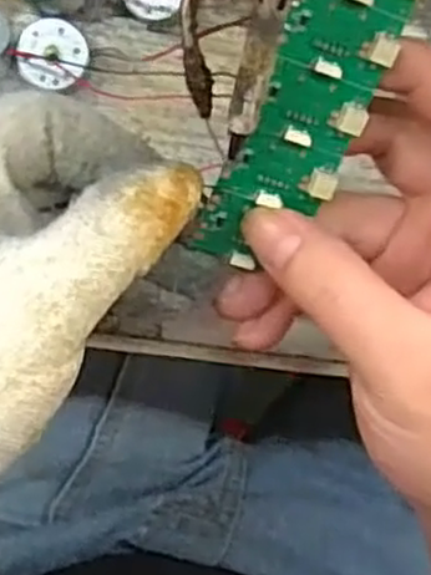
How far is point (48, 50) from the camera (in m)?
0.287
